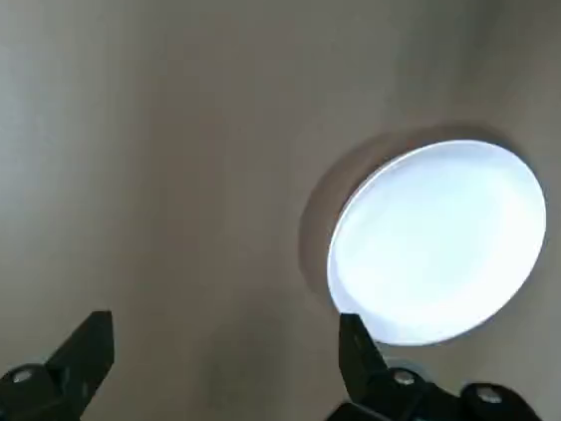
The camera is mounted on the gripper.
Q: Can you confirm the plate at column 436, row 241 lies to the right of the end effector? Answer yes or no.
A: yes
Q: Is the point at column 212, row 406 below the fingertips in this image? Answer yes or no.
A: yes
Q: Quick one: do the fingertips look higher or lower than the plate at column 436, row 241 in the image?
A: lower
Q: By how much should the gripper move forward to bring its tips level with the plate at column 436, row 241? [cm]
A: 18
